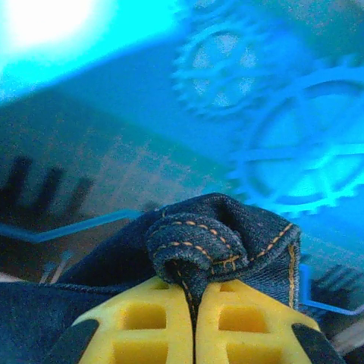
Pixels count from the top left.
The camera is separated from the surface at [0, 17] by 298 millimeters.
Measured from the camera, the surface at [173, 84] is 363 millimeters away.
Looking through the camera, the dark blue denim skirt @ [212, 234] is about 78 millimeters away.
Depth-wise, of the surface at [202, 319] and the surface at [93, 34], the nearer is the surface at [202, 319].
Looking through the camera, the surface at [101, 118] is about 377 millimeters away.
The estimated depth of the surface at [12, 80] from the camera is 334 millimeters.
